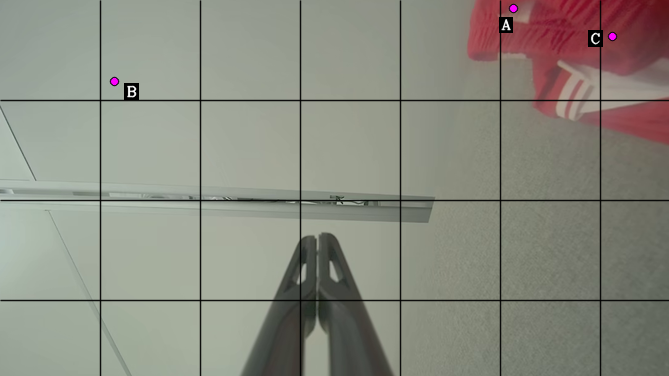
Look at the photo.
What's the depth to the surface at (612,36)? Depth: 4.0 inches.
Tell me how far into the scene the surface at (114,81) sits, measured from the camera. Depth: 17.0 inches.
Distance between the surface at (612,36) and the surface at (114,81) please I get 21.7 inches.
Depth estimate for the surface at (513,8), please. I'd say 6.0 inches.
